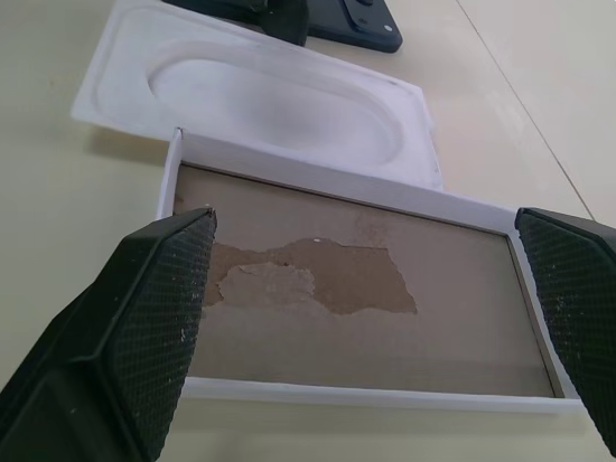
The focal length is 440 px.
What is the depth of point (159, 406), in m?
0.07
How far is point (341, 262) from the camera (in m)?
0.20
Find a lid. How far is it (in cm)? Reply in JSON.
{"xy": [170, 67], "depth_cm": 22.2}
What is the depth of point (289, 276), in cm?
18.4
